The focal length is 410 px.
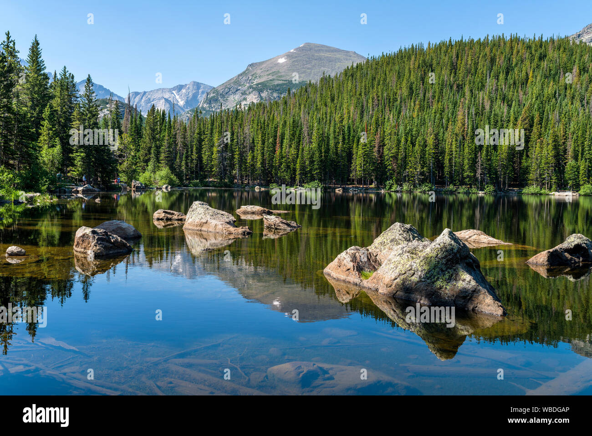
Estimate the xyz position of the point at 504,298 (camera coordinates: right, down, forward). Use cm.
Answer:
(700, 271, 1381)

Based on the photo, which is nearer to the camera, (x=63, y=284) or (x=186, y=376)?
(x=186, y=376)

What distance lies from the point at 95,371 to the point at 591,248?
2192 cm

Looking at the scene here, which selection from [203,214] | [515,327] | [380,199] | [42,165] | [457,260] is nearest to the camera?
[515,327]

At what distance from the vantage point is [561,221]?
125 feet

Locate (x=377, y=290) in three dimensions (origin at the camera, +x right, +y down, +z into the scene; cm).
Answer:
(291, 260, 1475)

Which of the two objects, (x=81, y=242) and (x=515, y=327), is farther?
(x=81, y=242)

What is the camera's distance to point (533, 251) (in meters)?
22.8

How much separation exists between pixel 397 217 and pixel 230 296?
28.9 metres

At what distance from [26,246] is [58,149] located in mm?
54544

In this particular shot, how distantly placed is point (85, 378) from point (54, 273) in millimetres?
9708

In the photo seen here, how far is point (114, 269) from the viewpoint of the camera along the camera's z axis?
1738 centimetres

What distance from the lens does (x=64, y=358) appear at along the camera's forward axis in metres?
8.88

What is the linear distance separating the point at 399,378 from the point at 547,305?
769cm

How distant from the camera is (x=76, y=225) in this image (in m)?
29.2

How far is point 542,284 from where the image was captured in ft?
51.9

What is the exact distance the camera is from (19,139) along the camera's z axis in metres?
47.9

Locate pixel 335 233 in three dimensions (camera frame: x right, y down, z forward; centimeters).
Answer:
(277, 105, 2864)

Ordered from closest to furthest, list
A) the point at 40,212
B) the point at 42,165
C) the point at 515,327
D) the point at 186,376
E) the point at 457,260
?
the point at 186,376
the point at 515,327
the point at 457,260
the point at 40,212
the point at 42,165

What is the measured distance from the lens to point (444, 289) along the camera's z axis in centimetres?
1320

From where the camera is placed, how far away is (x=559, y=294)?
47.2 feet

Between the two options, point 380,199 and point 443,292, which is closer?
point 443,292

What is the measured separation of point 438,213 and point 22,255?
1553 inches
